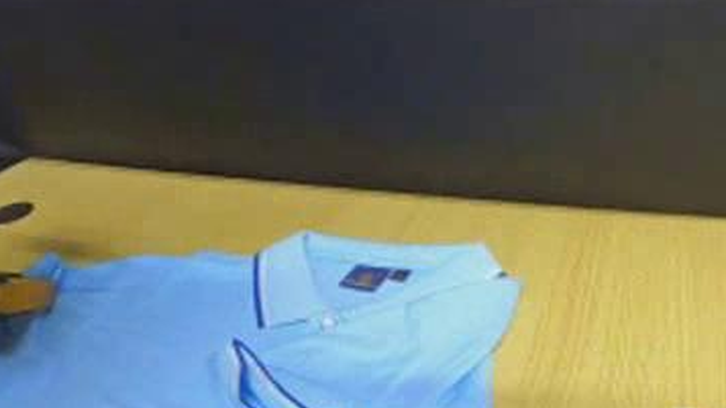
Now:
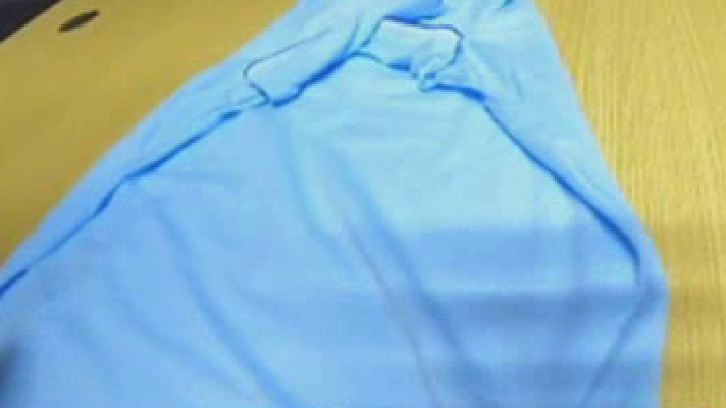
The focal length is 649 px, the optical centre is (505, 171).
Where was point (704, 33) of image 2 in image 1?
out of view
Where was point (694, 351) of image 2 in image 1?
out of view
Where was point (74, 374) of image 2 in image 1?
out of view
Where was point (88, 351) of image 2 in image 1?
out of view
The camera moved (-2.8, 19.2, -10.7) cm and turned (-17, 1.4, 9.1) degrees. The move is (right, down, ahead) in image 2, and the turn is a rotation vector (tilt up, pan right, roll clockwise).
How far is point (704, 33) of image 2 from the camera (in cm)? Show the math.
Match in image 1: out of view, so can't triangulate
Depth: about 46.1 cm
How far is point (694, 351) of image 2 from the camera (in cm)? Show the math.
Match in image 1: out of view, so can't triangulate
Depth: about 23.2 cm
